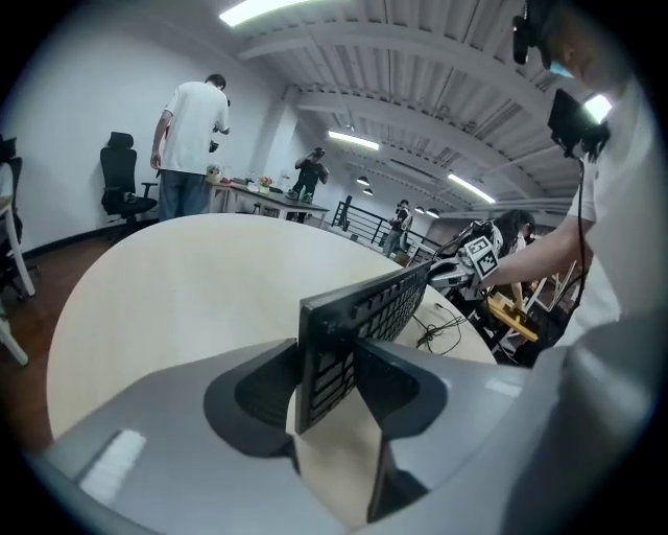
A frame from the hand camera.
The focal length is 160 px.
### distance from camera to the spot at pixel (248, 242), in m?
0.394 m

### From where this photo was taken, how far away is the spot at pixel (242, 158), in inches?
87.2 in

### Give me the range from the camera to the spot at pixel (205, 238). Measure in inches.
12.8 in

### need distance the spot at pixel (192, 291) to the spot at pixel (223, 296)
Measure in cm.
5.0 cm

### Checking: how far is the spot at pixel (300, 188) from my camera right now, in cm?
230.2 cm

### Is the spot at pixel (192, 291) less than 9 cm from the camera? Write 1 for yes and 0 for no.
0

